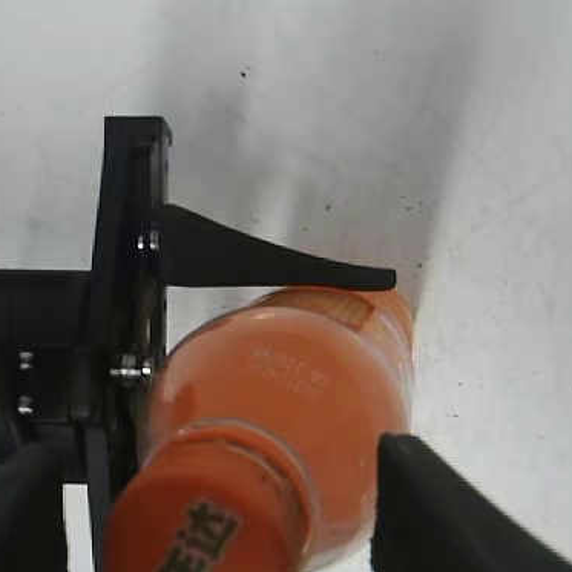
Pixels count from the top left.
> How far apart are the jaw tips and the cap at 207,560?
1.9 cm.
